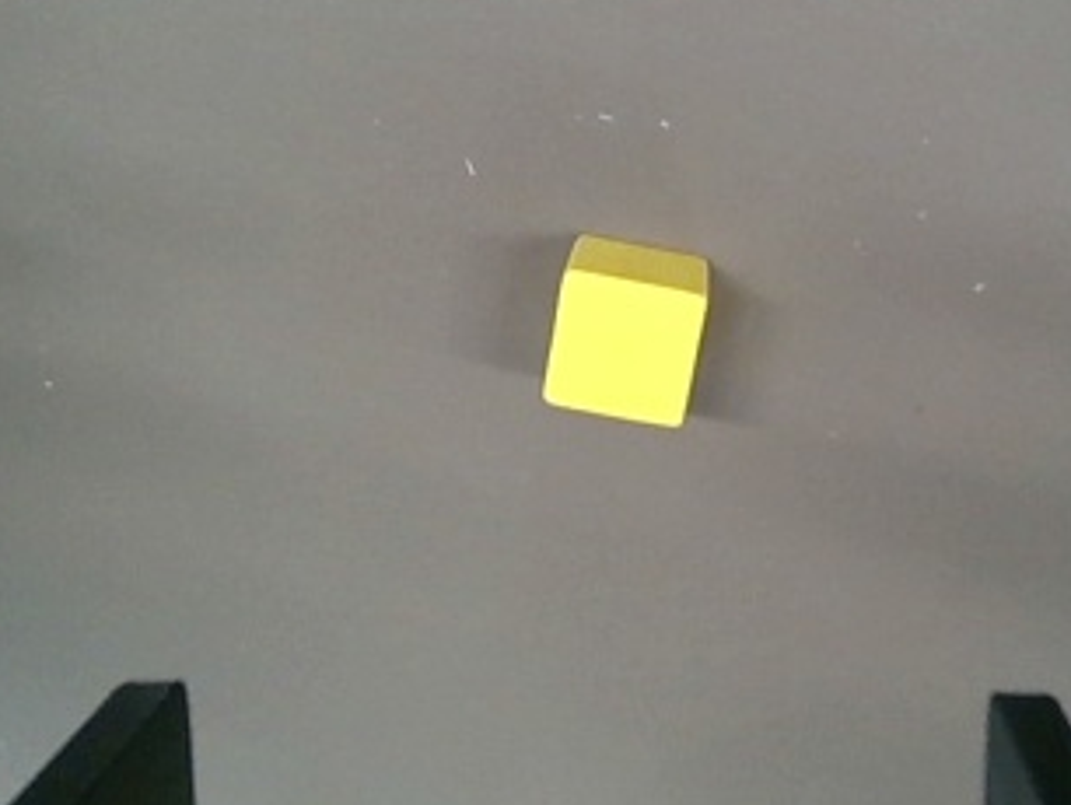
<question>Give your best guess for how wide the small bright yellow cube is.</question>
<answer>Just about 1.9 in.</answer>
